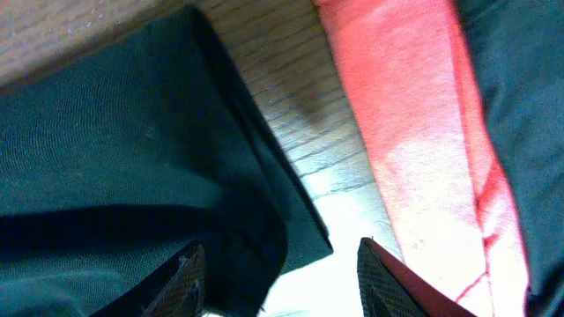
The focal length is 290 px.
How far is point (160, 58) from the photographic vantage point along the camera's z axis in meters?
0.110

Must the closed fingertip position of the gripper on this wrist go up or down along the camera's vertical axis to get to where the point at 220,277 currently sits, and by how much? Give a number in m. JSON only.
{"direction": "down", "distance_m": 0.026}

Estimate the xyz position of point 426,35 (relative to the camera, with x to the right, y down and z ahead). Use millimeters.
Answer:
(57, -47, 111)

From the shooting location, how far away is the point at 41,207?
134 millimetres

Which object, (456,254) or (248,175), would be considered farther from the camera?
(456,254)

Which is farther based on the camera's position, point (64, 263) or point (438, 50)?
point (64, 263)

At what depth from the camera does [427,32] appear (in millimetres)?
110

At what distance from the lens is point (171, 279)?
2.65 inches

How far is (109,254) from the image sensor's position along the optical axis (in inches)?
5.27

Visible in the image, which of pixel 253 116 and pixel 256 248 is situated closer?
pixel 253 116

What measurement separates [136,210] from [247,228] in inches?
2.10

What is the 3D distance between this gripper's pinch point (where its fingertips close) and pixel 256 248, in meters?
0.051

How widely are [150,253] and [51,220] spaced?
0.050 meters

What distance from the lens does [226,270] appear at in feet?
0.469

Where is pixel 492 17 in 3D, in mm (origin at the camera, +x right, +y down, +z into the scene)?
(73, -48, 97)

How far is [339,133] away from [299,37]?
0.044m

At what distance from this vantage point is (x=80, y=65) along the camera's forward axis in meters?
0.110

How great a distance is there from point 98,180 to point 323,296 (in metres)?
0.132

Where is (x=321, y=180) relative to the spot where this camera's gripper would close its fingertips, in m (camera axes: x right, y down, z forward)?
(0.020, -0.024, 0.040)

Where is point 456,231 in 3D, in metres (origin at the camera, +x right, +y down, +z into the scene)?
(0.091, 0.038, 0.146)

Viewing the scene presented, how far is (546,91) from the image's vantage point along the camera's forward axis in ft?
0.360

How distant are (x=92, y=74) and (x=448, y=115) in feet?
0.484

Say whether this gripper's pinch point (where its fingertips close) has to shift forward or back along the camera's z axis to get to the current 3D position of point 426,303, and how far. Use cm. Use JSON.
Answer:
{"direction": "back", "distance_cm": 3.8}

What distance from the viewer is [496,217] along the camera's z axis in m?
0.138
